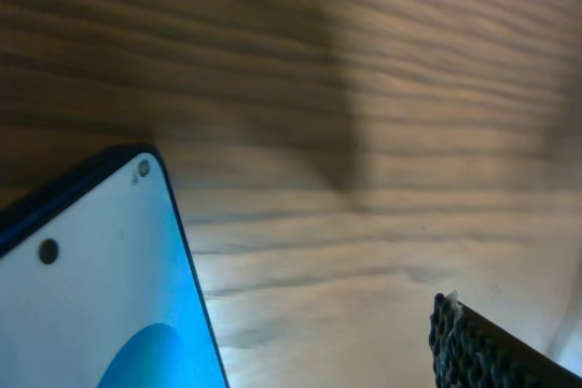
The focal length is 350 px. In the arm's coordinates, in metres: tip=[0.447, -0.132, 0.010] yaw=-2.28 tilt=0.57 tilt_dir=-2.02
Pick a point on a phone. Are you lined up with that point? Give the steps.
Phone: at (36, 253)
Where the gripper would land: (261, 281)
Error right in the picture ≈ -0.050 m
Error up in the picture ≈ 0.036 m
Picture right, in the arm's axes = (cos(yaw), sin(yaw)) = (cos(-2.28), sin(-2.28)) = (-0.651, -0.759)
Picture up, in the arm's axes = (-sin(yaw), cos(yaw)) = (0.759, -0.651)
Move = error right · picture right + error up · picture up = -0.050 · (-0.651, -0.759) + 0.036 · (0.759, -0.651) = (0.060, 0.015) m
Goal = tip + move = (0.447, -0.132) + (0.060, 0.015) = (0.507, -0.117) m
Distance to move = √(0.060² + 0.015²) = 0.062 m
Lined up (within 0.02 m)? 0.062 ≥ 0.02, so no
